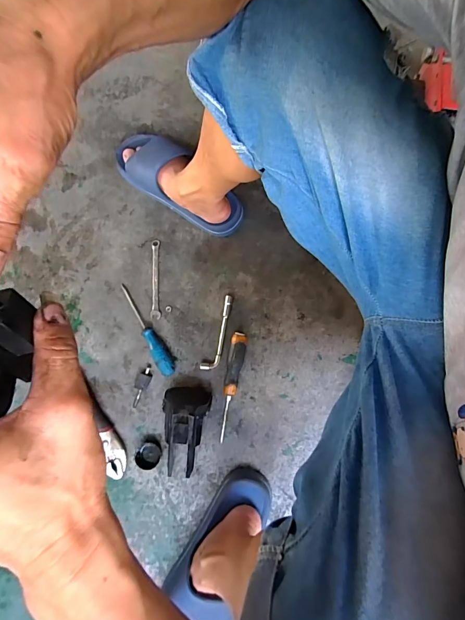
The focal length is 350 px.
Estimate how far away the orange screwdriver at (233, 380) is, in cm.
63.5
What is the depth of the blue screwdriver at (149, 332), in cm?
65.6
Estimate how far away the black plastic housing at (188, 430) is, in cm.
60.1
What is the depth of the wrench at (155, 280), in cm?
68.1
